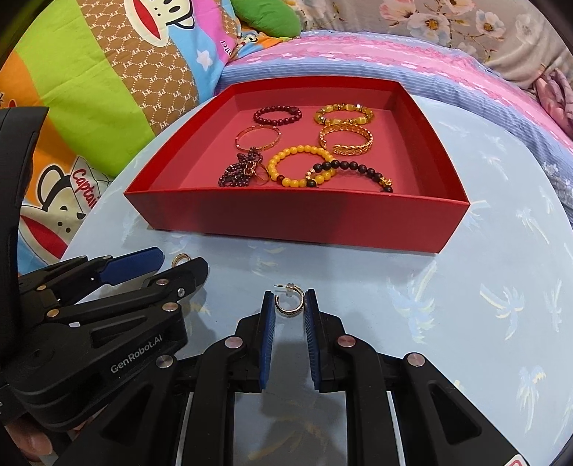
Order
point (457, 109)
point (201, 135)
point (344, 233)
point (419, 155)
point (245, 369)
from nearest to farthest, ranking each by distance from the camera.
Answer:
point (245, 369), point (344, 233), point (419, 155), point (201, 135), point (457, 109)

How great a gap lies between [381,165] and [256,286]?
0.152 m

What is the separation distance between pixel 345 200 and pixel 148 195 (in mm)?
135

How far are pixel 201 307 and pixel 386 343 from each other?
0.118 m

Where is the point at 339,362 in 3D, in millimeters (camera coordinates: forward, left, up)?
(69, -18, -45)

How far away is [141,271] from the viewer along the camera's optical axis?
0.145 meters

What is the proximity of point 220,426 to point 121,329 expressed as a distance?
0.168 ft

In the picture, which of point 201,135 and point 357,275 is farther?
point 201,135

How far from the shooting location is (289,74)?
0.408 meters

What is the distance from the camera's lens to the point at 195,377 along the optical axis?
60mm

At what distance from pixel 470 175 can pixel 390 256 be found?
0.149 metres

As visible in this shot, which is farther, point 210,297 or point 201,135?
point 201,135

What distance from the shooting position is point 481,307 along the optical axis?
0.342ft

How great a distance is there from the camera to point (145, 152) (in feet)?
0.987

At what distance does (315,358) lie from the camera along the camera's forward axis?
2.89 inches

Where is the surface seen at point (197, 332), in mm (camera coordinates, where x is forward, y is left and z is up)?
(128, 58, -63)

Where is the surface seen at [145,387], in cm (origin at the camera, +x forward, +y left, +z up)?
(4.9, 4.5, -4.8)

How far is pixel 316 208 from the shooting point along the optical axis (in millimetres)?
123

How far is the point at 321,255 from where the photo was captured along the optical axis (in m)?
0.149

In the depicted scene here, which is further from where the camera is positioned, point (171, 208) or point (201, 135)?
point (201, 135)

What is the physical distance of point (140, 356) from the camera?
0.192 feet

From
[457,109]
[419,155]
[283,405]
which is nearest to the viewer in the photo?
[283,405]

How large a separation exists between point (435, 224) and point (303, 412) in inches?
4.97
